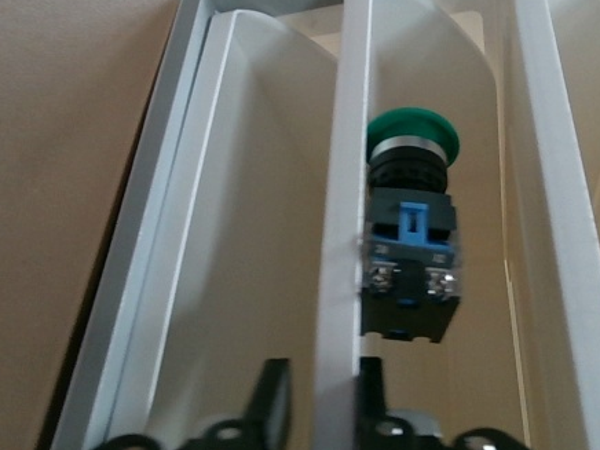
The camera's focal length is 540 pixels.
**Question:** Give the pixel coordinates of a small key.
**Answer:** I can't find the small key in this picture.

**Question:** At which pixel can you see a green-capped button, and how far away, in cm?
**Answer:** 410,226, 16.8 cm

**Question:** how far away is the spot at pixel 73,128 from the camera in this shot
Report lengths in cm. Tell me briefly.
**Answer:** Depth: 18.2 cm.

